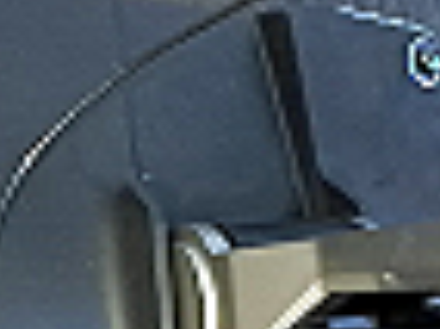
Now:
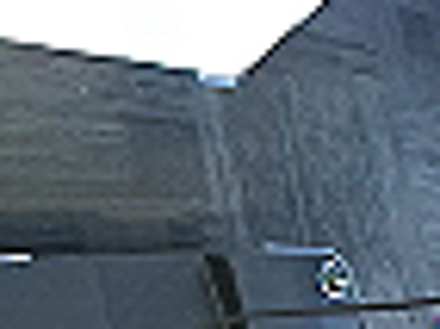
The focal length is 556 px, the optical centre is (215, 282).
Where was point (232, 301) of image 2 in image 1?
[287, 65]
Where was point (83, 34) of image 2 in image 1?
out of view
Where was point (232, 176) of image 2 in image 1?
out of view
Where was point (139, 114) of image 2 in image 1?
out of view
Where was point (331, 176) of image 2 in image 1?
out of view
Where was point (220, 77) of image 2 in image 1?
out of view
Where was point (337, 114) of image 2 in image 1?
out of view
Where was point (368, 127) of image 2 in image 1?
out of view
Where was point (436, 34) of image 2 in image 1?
out of view
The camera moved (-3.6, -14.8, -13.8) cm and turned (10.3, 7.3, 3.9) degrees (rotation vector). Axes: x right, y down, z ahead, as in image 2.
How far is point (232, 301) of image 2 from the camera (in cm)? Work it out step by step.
Match in image 1: (287, 65)
Lens distortion: small
With the camera's turn undone = (287, 65) rotated by (-10.3, -7.3, -3.9) degrees = (203, 173)
Shift in y = 173 - 301 = -128 px
Pixels from centre = 173 - 282 = -109 px
Depth = (focal length * move down - pixels from centre * move ahead) / shift = (556 * (-14.8) - (-109) * (-13.8)) / (-128) = (-8228.8 - 1504.2) / (-128) = -9733 / (-128) = 76.0 cm
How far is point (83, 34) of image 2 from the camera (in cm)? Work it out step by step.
Match in image 1: out of view, so can't triangulate
Estimated depth ≈ 97.2 cm
